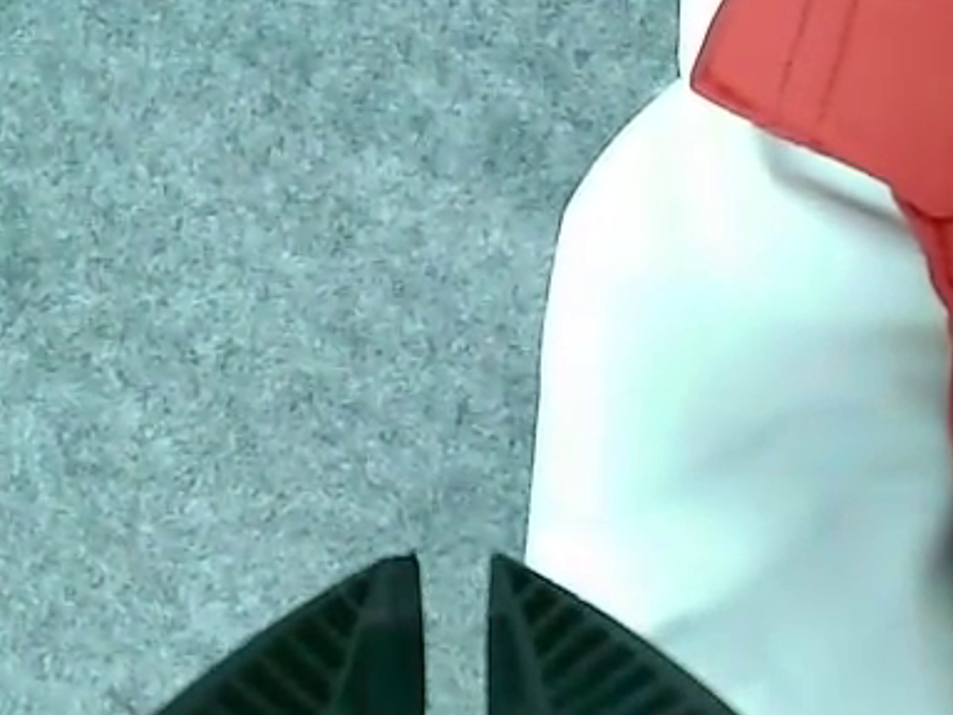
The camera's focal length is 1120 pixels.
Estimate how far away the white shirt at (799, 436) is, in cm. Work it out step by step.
Real size ≈ 6.3 cm
Endpoints: (535, 470), (944, 418)
Size in the image = √((944 - 535)² + (470 - 418)²) = 412 px
Distance from the camera = focal length · real size / size in the image = 1120 · 6.3 / 412 = 17.1 cm
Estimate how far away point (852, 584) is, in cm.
15.4
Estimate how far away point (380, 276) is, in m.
0.225
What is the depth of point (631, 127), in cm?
18.3
